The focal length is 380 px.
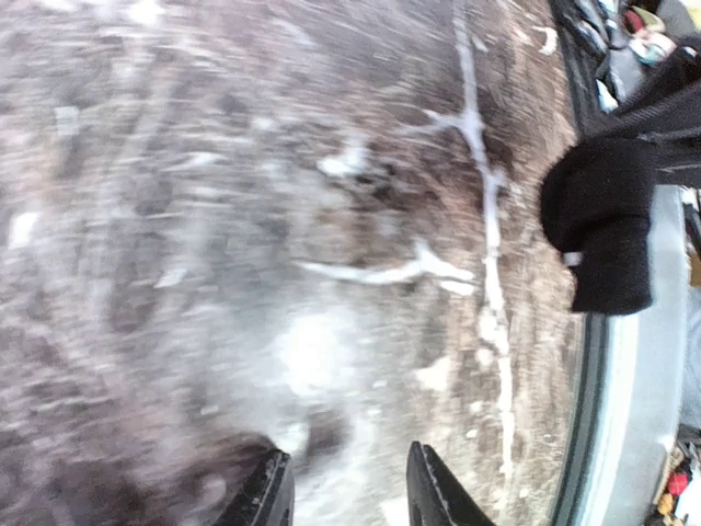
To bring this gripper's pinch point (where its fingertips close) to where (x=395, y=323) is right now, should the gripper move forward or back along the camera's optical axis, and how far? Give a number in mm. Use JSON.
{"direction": "forward", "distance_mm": 27}

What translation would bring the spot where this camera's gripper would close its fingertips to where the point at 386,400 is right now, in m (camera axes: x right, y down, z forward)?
(0.012, -0.010, 0.023)

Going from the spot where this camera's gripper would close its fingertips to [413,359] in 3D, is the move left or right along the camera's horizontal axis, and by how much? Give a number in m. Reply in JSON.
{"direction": "right", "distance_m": 0.022}

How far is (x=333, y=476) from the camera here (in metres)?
0.104

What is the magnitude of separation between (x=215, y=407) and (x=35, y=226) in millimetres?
64

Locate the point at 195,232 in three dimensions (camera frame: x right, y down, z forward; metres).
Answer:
(-0.037, -0.008, 0.090)

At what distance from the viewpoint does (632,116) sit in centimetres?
9.7

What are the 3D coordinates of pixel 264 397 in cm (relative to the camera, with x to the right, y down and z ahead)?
(-2.1, 3.6, 9.6)

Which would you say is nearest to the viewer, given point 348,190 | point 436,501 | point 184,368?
point 436,501

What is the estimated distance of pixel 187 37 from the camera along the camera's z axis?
90 millimetres

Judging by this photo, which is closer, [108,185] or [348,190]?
[108,185]

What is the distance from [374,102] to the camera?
0.401 ft

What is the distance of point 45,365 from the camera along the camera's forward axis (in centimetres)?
6.7

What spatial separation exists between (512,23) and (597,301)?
20.3 centimetres

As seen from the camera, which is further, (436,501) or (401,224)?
(401,224)

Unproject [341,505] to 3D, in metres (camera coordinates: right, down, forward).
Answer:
(0.000, 0.078, 0.104)

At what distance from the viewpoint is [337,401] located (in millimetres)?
107

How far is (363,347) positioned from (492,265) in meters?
0.071

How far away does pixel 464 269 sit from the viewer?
5.46 inches

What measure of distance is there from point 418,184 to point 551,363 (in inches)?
4.81

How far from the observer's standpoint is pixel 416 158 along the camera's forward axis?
0.130m

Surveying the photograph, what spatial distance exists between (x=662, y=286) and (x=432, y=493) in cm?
43.4

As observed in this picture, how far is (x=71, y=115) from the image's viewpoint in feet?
0.241

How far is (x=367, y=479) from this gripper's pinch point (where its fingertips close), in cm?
2.5

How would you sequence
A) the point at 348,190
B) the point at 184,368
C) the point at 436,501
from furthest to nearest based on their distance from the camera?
1. the point at 348,190
2. the point at 184,368
3. the point at 436,501

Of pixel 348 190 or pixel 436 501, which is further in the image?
pixel 348 190

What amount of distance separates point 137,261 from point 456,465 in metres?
0.134
